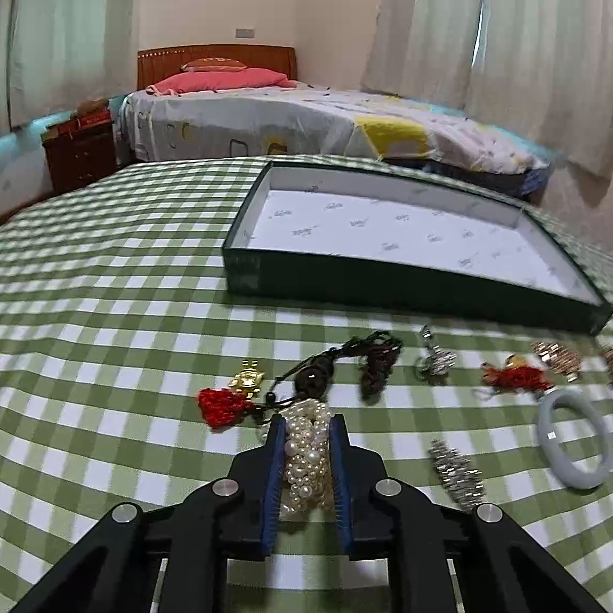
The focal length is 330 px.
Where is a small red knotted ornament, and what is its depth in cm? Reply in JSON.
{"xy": [223, 408], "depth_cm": 14.7}
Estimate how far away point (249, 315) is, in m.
0.20
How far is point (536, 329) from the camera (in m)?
0.22
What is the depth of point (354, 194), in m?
0.35
